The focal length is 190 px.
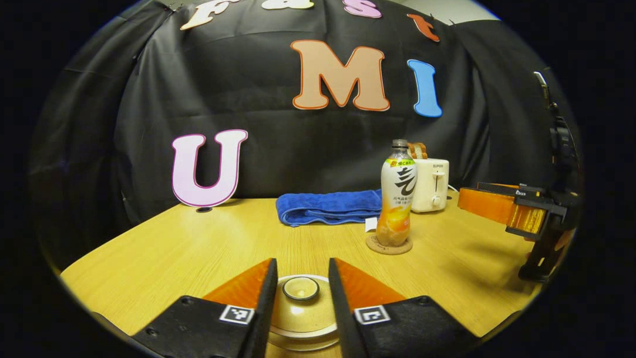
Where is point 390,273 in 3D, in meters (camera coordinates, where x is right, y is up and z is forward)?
(0.105, -0.150, 0.220)

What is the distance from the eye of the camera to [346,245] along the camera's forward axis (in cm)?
32.1

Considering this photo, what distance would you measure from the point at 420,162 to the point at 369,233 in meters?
0.250

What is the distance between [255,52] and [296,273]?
79.6 cm

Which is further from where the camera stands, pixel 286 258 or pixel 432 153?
pixel 432 153

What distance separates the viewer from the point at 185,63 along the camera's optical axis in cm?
50.1

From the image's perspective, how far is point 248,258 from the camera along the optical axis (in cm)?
27.0

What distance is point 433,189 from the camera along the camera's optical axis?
43.6 cm

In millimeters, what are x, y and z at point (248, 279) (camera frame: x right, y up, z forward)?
(-46, -79, 106)

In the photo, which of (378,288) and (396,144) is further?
(396,144)

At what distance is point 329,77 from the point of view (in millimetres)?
575

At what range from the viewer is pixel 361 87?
597mm

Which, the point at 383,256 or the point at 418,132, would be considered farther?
the point at 418,132

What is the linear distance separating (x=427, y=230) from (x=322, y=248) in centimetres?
23.7

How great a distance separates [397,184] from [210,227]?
422 millimetres

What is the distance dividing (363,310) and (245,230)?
14.95 inches

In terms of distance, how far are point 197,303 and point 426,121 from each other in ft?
2.804

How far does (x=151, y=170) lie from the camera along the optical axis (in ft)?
1.692

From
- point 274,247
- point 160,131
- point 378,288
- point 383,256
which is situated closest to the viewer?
point 378,288

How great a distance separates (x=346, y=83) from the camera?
58.8cm

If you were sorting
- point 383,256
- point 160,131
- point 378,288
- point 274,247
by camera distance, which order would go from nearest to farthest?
1. point 378,288
2. point 383,256
3. point 274,247
4. point 160,131

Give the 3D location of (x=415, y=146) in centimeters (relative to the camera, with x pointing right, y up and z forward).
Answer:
(29.7, 11.1, 50.9)

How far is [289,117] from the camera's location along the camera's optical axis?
24.22 inches
